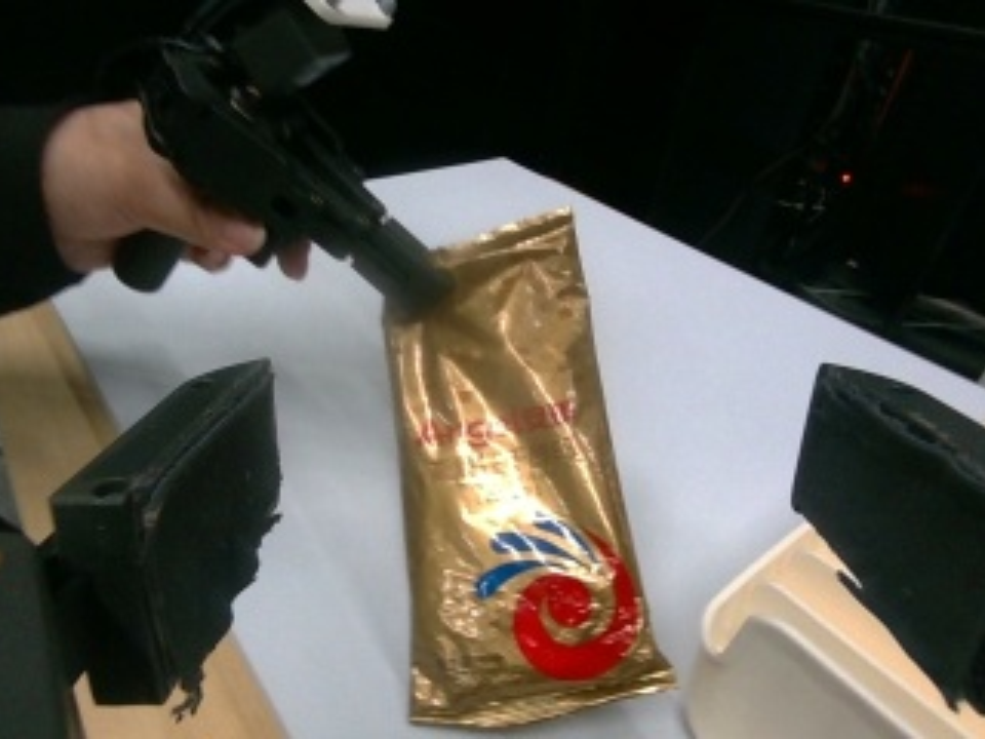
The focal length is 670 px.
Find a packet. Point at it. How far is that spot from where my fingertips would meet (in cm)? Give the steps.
Where the fingertips would meet: at (522, 408), depth ≈ 11.2 cm
Packet: at (530, 626), depth ≈ 25.4 cm
Ahead = object depth - fingertip depth = 25.4 - 11.2 = 14.2 cm
Right of the fingertips ≈ 1.4 cm
Down from the fingertips ≈ 9.2 cm
Total distance = √(ahead² + right² + down²) = √(14.2² + 1.4² + 9.2²) = 17.0 cm
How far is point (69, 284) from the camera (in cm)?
30.9
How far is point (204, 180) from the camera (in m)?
0.243
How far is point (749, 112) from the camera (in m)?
1.590
